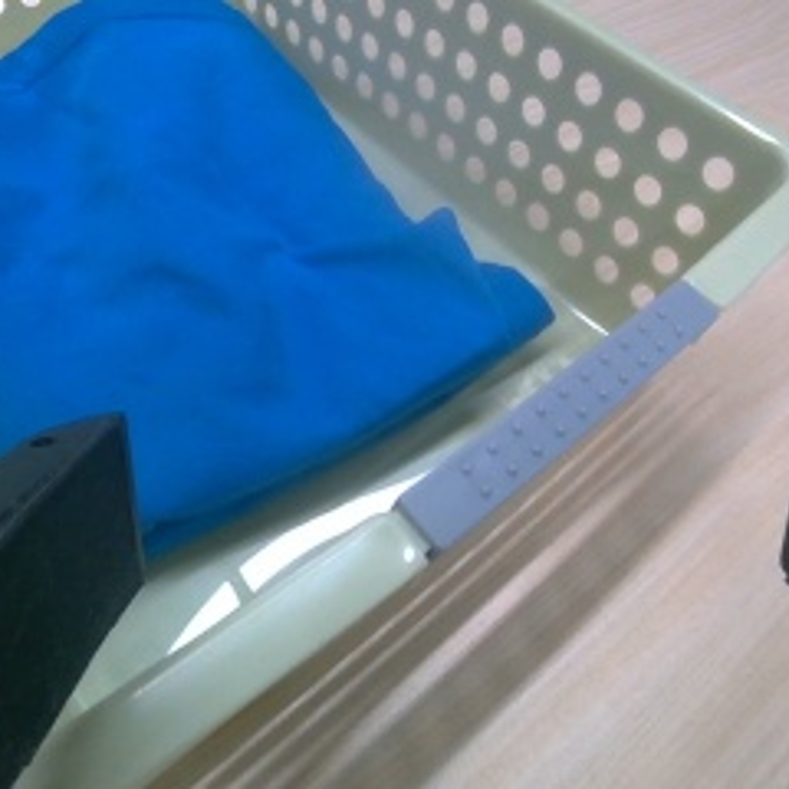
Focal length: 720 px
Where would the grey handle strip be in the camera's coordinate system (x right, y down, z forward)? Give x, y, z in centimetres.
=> [1.4, 1.2, 11.0]
